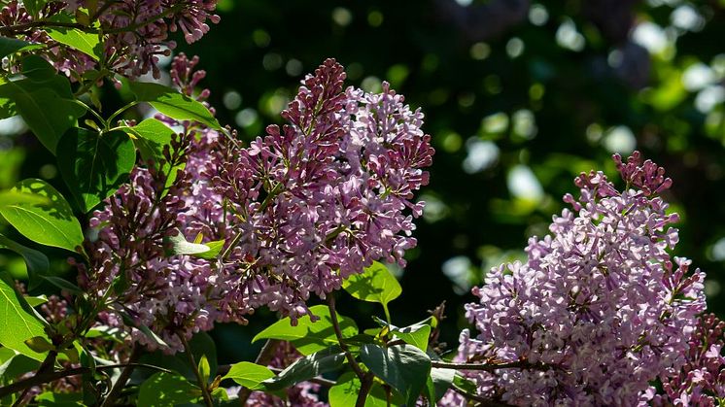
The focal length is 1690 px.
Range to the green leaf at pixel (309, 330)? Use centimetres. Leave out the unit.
96.0
